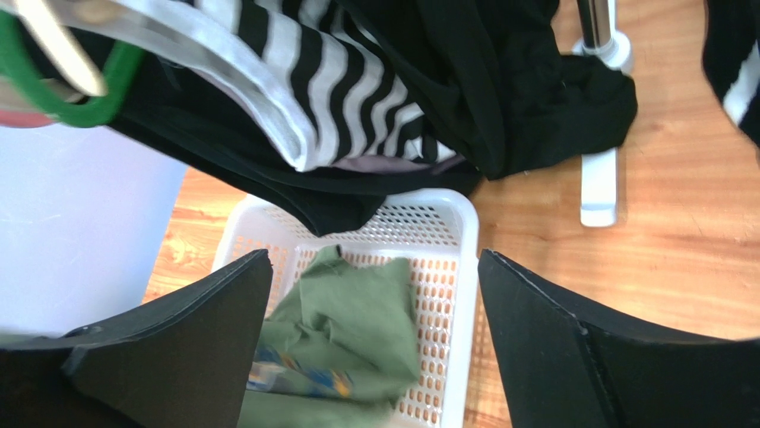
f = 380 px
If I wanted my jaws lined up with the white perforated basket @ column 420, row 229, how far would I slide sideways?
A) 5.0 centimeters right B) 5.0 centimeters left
A
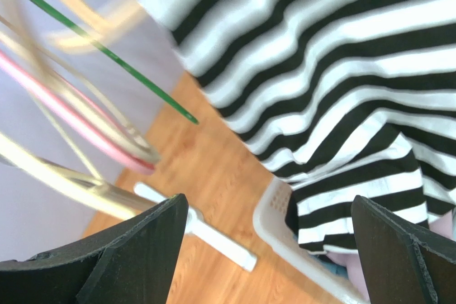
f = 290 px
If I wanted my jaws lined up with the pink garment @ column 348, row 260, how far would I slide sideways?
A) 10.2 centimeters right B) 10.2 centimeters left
A
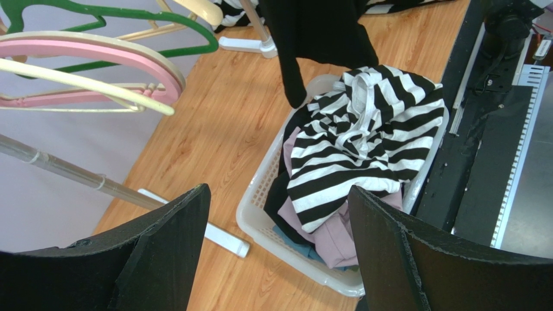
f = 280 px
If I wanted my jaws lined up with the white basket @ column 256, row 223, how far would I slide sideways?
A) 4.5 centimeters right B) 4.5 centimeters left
B
